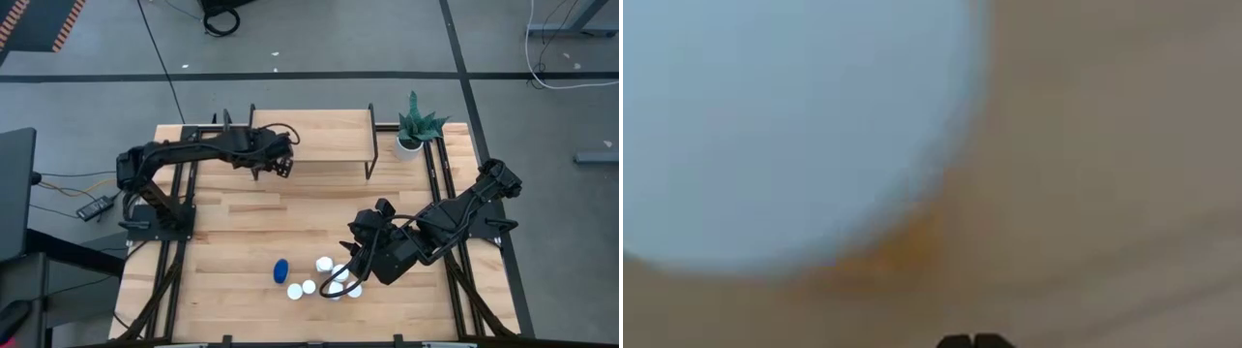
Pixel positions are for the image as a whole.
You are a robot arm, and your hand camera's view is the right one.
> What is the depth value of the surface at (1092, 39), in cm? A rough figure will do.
13 cm.
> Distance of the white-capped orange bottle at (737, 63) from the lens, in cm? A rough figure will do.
6 cm.
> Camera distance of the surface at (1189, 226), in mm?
125 mm.
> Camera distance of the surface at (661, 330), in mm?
123 mm.
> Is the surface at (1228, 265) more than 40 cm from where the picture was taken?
No.
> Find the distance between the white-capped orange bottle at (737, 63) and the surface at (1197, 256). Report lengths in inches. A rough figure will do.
10 in.
